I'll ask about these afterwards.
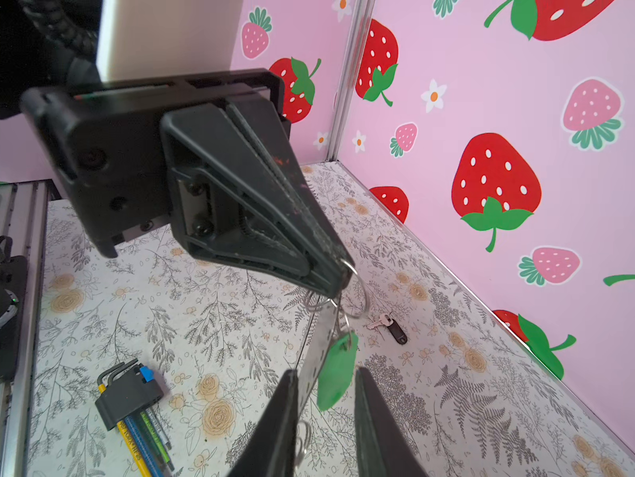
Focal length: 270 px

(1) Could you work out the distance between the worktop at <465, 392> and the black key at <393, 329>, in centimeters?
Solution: roughly 14 cm
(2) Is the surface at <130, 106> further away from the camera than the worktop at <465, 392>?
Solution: Nope
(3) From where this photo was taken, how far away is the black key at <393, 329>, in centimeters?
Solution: I'd estimate 49 cm.
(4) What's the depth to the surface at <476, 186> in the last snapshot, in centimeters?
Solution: The surface at <476, 186> in the last snapshot sits about 56 cm away.
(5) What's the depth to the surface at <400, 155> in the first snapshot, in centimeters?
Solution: I'd estimate 70 cm.
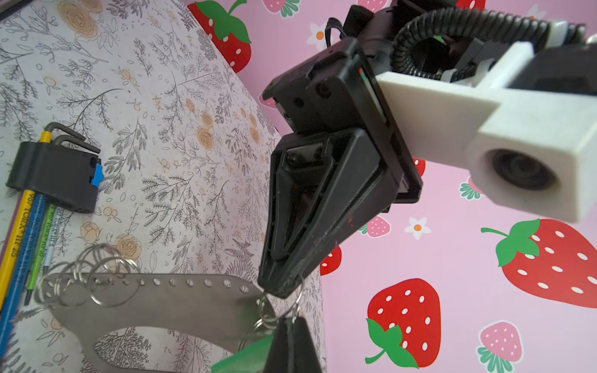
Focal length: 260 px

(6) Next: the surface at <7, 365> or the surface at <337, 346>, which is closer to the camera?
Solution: It's the surface at <7, 365>.
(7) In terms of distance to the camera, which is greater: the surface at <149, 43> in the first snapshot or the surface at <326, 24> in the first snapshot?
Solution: The surface at <326, 24> in the first snapshot is the more distant one.
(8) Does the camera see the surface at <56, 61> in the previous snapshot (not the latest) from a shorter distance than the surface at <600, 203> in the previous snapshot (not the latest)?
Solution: Yep
